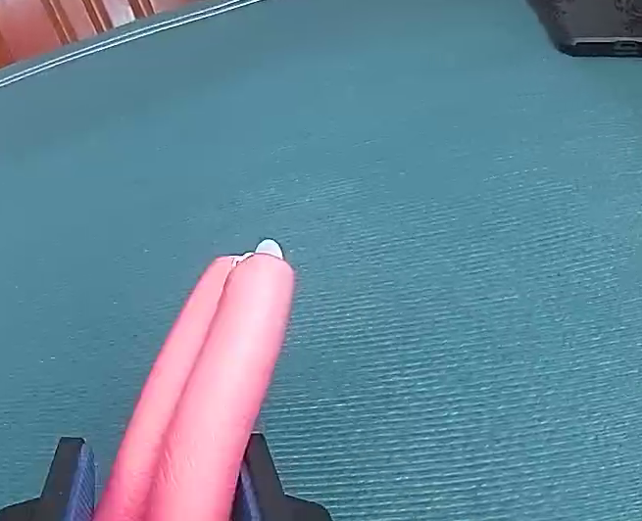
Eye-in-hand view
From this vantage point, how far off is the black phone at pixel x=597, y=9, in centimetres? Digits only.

30.8

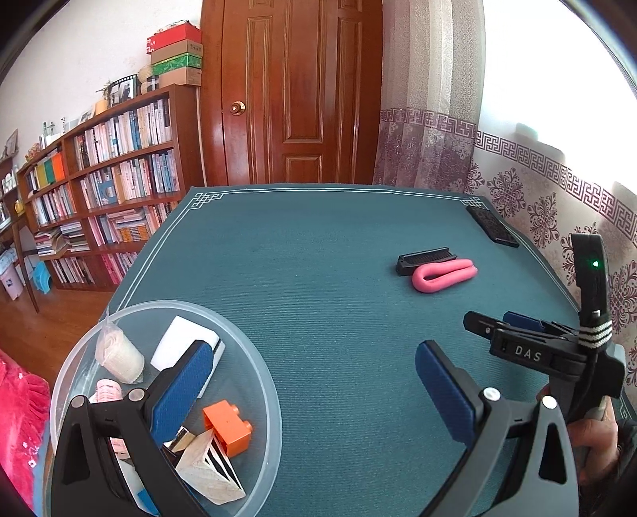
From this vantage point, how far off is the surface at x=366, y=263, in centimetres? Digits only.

31.5

